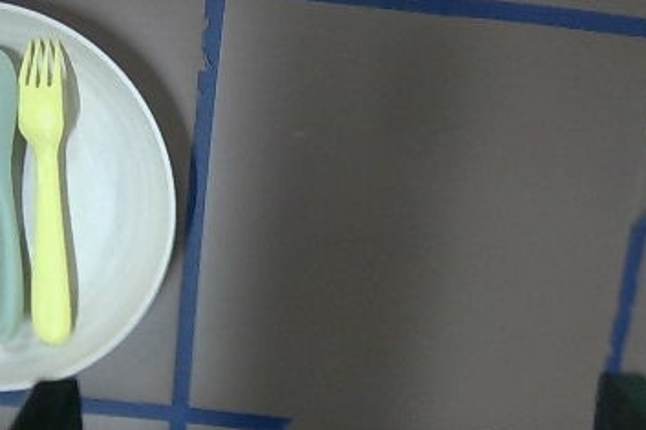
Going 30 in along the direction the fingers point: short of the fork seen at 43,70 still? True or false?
false
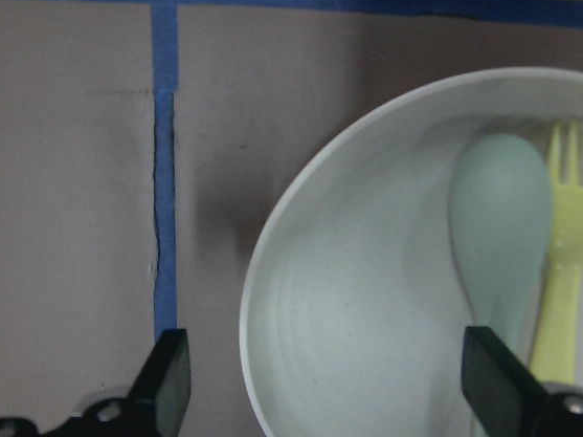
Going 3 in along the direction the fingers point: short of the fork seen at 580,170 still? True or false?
false
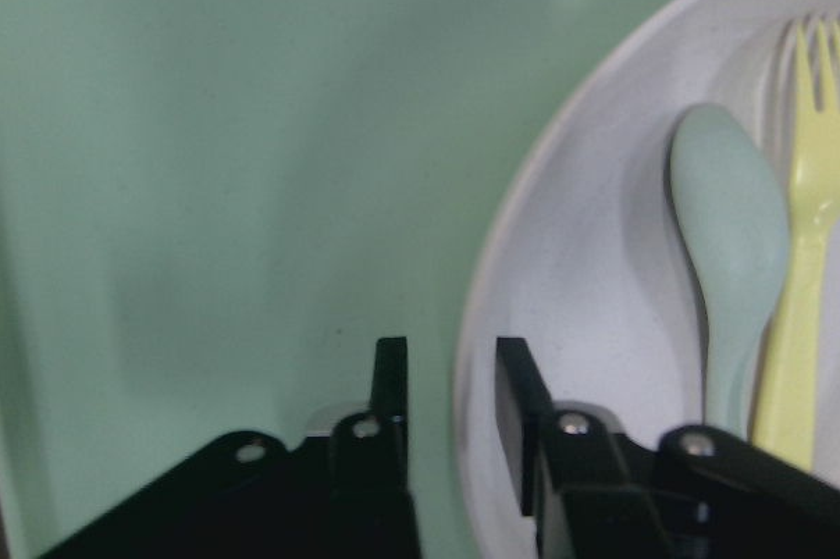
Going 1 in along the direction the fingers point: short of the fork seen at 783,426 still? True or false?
true
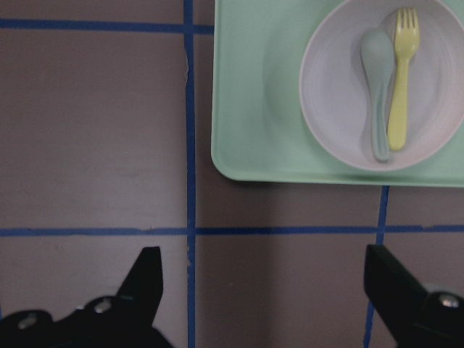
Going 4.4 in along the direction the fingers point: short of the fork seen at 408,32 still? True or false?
true
